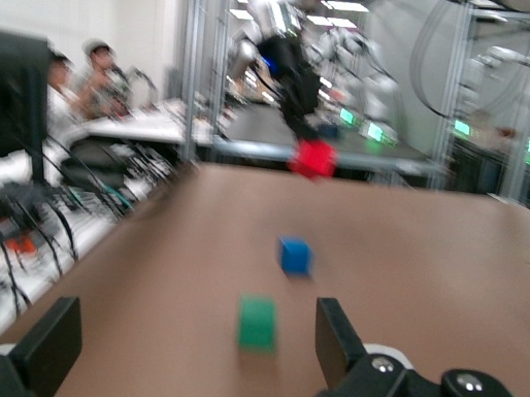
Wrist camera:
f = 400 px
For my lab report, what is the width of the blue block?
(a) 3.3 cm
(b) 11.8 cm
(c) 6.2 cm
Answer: c
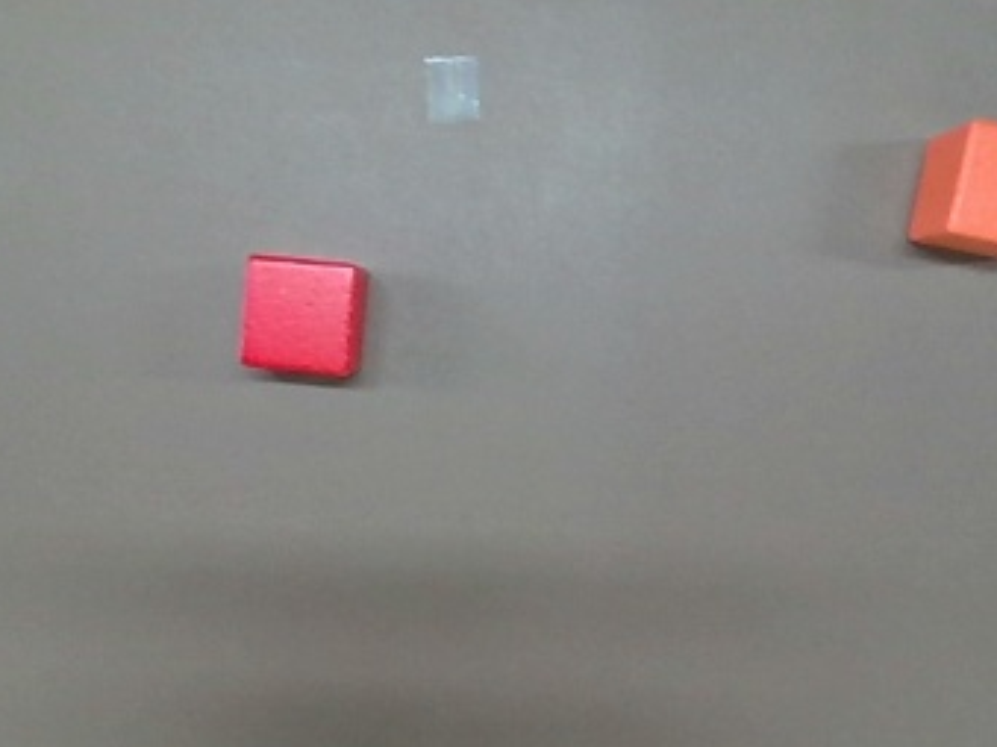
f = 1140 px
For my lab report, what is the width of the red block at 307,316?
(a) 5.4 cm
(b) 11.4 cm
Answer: a
